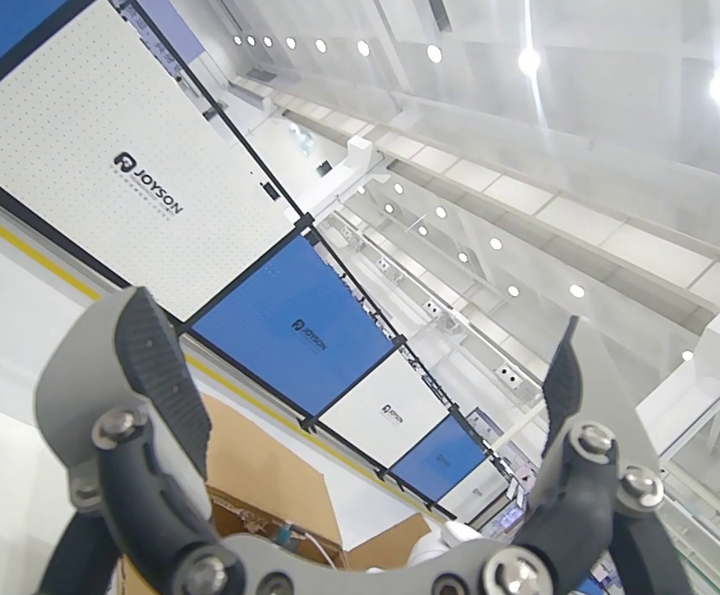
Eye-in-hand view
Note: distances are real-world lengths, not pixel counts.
### How far is point x=518, y=196 located from point x=400, y=450? Answer in a sentence.
The distance from point x=518, y=196 to point x=400, y=450 is 12.9 feet.

### Please identify which of point x=53, y=112 and point x=351, y=32 is nearest the camera. Answer in a sentence.
In the depth comparison of point x=53, y=112 and point x=351, y=32, the closer one is point x=53, y=112.

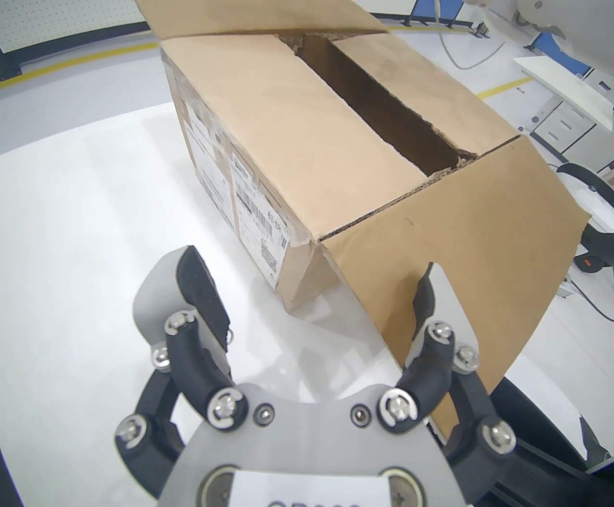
### How far is point x=300, y=212 located from point x=474, y=341? Answer in a sentence.
The distance from point x=300, y=212 to point x=474, y=341 is 0.3 feet.

### Please identify which of point x=341, y=68 and point x=300, y=212 is nearest the camera. Answer in a sentence.
In the depth comparison of point x=341, y=68 and point x=300, y=212, the closer one is point x=300, y=212.

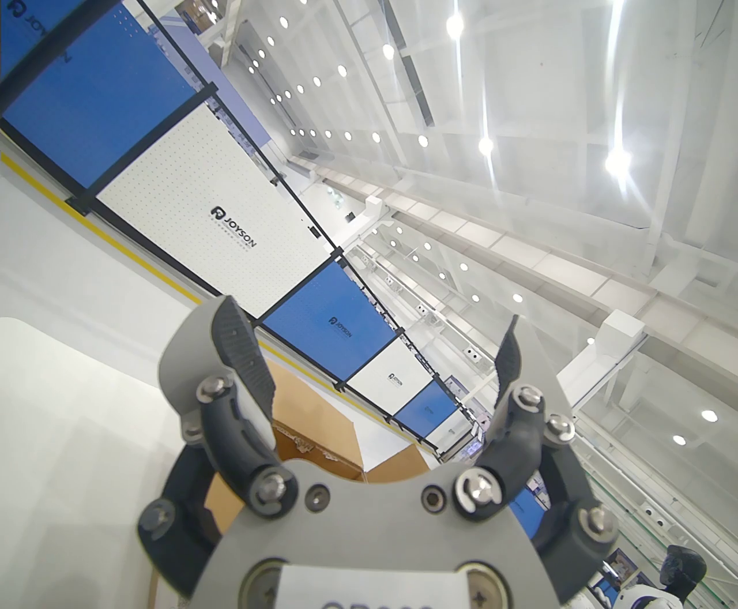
### How far is point x=492, y=185 located from point x=190, y=523? Answer in a sentence.
The distance from point x=492, y=185 to point x=190, y=523 is 19.8 feet.

### Please identify which of point x=526, y=43 and point x=492, y=185 is nearest the camera. Answer in a sentence.
In the depth comparison of point x=526, y=43 and point x=492, y=185, the closer one is point x=526, y=43.

